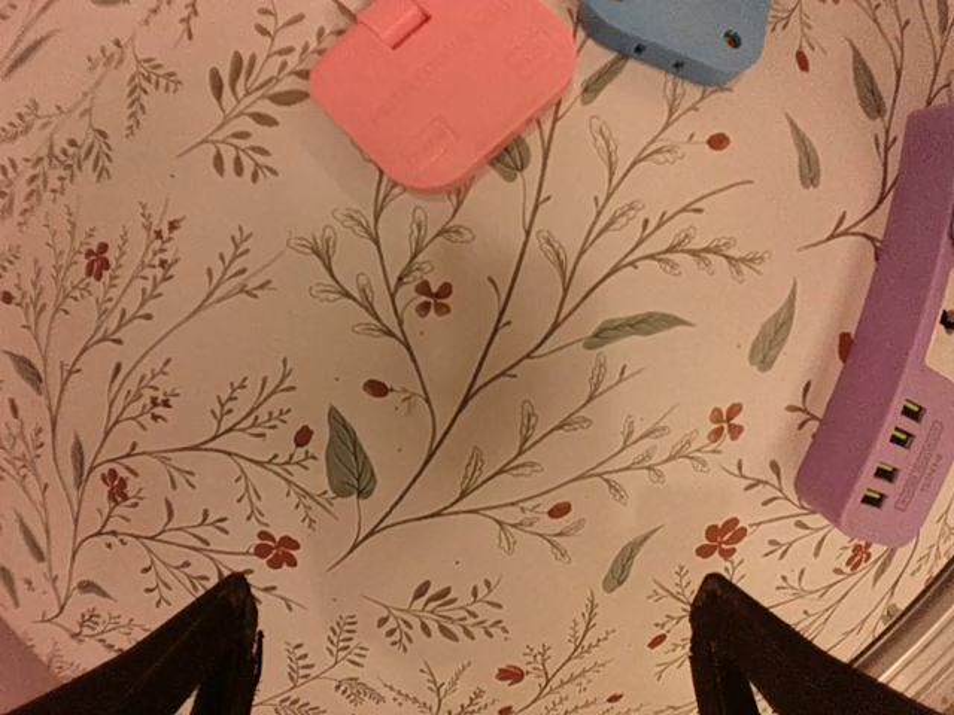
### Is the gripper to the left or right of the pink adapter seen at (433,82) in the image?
right

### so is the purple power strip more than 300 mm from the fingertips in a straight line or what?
nope

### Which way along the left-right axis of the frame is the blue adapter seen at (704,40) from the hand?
right

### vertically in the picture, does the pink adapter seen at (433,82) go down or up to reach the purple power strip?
down

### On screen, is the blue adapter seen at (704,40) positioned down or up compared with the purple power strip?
up

